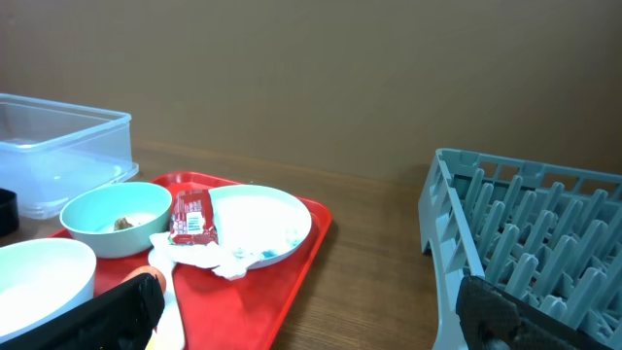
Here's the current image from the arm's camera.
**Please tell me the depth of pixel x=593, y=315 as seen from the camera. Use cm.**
Approximately 31.9cm

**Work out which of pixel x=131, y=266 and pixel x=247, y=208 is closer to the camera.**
Pixel x=131, y=266

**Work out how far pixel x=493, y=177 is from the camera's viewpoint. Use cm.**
Approximately 51.2cm

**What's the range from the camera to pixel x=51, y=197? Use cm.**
Approximately 43.1cm

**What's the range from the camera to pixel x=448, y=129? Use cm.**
Approximately 55.9cm

